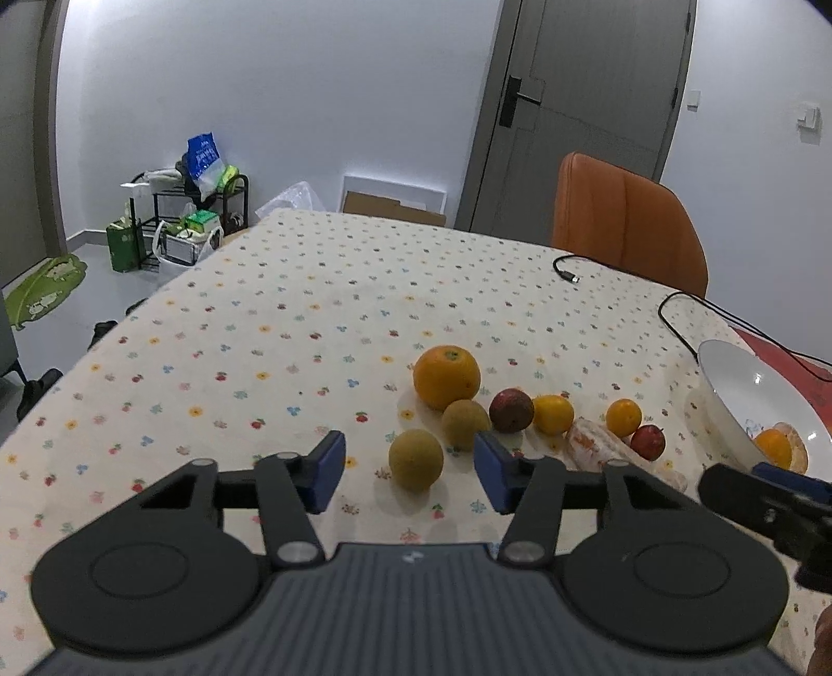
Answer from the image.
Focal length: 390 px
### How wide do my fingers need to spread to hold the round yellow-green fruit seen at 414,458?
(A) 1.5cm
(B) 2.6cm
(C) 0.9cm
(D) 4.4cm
B

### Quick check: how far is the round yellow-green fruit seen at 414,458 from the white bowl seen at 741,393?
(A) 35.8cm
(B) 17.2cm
A

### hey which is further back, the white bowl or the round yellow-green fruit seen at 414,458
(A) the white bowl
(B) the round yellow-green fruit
A

